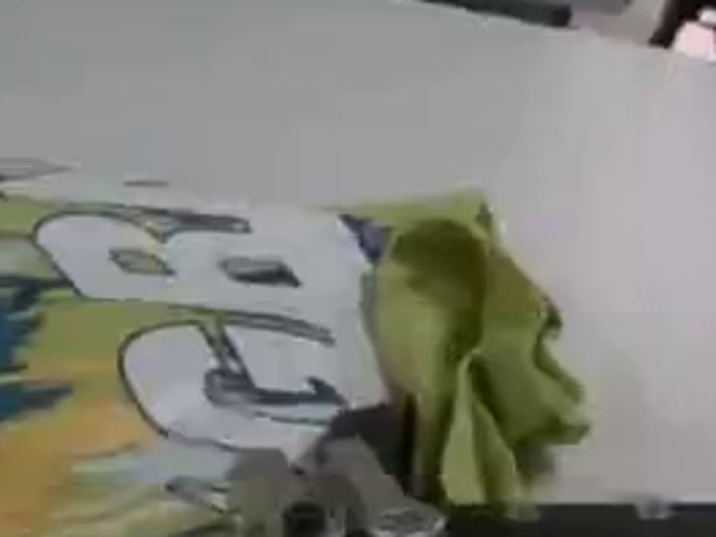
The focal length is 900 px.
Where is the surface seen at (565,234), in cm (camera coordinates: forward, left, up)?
(34.3, -8.1, 1.3)

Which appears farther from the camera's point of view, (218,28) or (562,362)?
(218,28)

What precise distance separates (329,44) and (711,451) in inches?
12.18

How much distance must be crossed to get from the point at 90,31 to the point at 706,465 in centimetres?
33.5

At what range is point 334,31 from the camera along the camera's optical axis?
49.6cm

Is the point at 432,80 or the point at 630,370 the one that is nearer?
the point at 630,370

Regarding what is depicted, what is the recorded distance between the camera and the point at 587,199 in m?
0.371

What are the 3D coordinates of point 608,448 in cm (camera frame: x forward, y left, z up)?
(24.2, -6.9, -5.0)

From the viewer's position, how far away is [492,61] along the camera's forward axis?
0.499 metres

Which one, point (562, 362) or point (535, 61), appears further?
point (535, 61)

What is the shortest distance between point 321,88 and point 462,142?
7.5 centimetres

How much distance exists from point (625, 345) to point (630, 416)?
0.035 m

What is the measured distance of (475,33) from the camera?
21.18 inches

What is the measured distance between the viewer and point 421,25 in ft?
1.754

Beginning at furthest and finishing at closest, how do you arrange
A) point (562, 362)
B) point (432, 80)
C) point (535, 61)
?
point (535, 61), point (432, 80), point (562, 362)

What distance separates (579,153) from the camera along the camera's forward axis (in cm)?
41.2

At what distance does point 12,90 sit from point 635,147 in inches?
10.84

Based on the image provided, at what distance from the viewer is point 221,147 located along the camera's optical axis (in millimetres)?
357

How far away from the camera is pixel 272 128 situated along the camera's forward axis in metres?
0.379

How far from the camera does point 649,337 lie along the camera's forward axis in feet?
0.956

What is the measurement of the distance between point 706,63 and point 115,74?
38.3cm

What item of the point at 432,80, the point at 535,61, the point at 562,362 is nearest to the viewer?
the point at 562,362

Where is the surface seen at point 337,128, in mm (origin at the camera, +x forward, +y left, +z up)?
(390, 7, 60)
